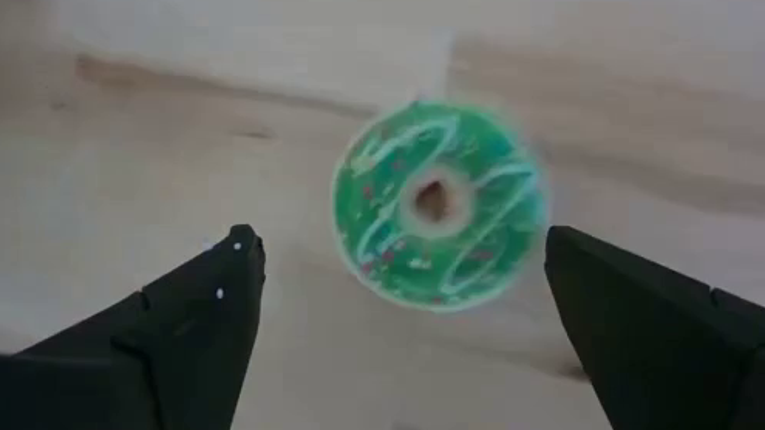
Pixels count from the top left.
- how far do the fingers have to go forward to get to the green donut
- About 0.5 cm.
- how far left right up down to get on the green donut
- 0.8 cm right / 0.4 cm up.
